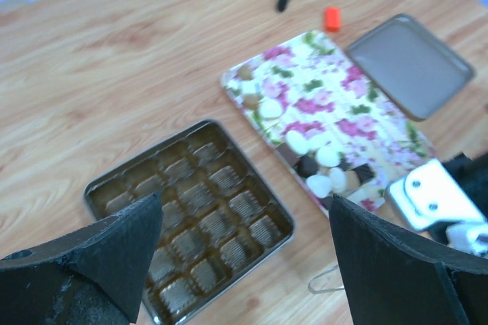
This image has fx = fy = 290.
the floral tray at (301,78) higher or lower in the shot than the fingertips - higher
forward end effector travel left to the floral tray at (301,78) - 34 centimetres
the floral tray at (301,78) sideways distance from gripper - right 9 centimetres
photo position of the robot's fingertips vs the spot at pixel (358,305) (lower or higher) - higher
